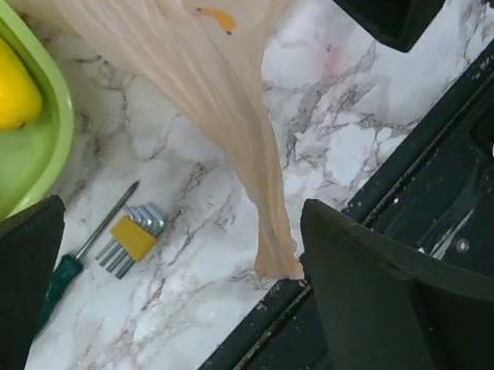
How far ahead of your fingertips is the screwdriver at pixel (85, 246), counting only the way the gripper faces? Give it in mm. 67 mm
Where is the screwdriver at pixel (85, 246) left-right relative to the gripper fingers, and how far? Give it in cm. left 8.0 cm
